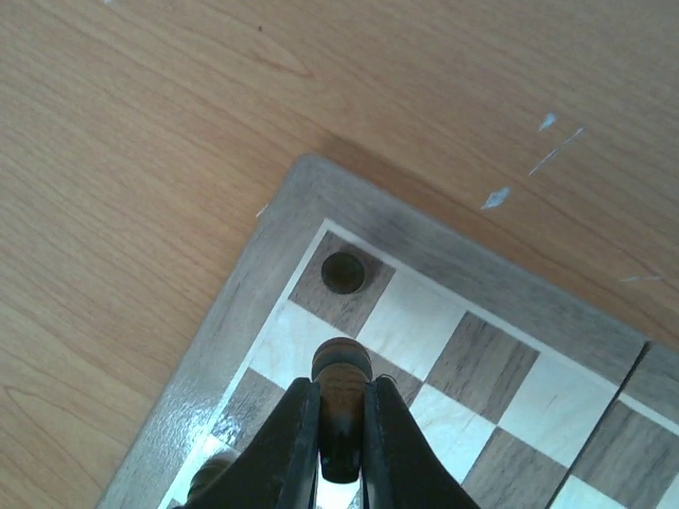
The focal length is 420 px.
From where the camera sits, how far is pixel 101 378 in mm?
194

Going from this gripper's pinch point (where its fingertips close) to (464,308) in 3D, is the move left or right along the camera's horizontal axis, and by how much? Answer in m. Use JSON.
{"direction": "right", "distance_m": 0.044}

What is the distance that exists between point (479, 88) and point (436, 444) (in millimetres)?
146

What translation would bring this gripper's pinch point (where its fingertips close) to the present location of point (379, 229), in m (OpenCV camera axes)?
(0.014, -0.043, 0.060)

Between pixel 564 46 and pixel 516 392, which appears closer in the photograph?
pixel 516 392

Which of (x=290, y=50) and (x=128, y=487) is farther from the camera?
(x=290, y=50)

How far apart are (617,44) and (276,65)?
14.6 centimetres

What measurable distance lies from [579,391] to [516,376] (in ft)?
0.073

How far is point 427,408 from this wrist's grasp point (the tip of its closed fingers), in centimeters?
6.8

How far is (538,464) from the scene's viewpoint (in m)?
0.146

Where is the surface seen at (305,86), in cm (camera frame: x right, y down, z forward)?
(-1.6, -7.6, 18.7)

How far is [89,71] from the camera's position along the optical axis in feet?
0.655

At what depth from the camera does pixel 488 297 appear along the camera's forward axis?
150mm

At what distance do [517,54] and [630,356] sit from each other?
0.128 m

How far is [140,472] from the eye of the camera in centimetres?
16.5

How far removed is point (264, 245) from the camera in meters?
0.161

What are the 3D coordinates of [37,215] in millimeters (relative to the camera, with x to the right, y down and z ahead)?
(-147, -18, 199)

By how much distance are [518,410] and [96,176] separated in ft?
0.684

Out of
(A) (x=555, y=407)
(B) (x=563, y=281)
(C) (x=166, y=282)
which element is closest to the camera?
(A) (x=555, y=407)

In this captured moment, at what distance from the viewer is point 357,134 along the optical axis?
0.183 metres

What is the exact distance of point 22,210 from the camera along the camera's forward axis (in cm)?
20.1

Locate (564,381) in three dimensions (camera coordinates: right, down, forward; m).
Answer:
(0.080, 0.045, 0.146)

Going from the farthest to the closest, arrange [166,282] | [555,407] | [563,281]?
[166,282]
[563,281]
[555,407]

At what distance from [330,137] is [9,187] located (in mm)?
160

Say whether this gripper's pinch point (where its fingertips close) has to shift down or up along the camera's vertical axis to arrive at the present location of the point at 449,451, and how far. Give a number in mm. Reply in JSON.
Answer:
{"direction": "down", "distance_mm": 38}

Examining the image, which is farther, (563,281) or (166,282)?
(166,282)

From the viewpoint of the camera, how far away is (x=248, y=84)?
0.190 meters
